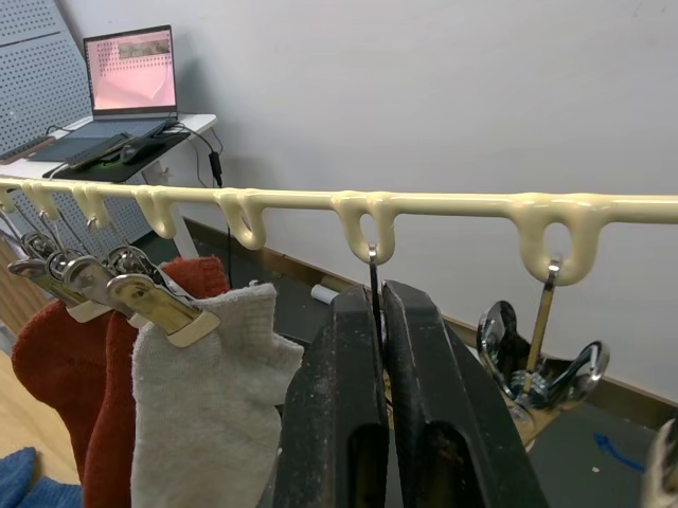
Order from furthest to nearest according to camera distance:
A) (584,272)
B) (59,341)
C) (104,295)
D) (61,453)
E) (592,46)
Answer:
(592,46) > (61,453) > (59,341) > (104,295) > (584,272)

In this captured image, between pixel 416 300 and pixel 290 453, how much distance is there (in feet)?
0.131

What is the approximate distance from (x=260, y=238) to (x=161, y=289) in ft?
0.160

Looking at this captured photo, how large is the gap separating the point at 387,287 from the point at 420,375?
31mm

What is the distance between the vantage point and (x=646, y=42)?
23.61 inches

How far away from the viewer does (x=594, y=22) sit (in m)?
0.622

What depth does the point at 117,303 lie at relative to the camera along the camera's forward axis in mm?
149

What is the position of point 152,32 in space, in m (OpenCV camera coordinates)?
(-0.524, -0.604, 1.132)

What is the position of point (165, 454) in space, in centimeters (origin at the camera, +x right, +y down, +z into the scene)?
(-7.3, 8.5, 17.1)

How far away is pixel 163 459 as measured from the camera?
17.1 centimetres

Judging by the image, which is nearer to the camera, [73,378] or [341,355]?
[341,355]

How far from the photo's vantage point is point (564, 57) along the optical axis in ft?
2.194

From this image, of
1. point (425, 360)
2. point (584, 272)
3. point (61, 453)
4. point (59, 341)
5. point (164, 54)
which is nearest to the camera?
point (425, 360)

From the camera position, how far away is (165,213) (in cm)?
13.5

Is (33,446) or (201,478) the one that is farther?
(33,446)

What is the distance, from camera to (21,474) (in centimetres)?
32.2

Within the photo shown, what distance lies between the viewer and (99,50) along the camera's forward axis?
123.7 cm

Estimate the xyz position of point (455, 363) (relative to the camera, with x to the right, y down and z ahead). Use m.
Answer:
(0.019, 0.019, 0.068)

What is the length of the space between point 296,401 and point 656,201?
0.073 meters

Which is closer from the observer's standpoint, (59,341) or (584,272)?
(584,272)

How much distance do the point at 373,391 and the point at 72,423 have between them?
9.27 inches

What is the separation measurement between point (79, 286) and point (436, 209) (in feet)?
0.405

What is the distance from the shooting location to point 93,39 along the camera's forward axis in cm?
123.6
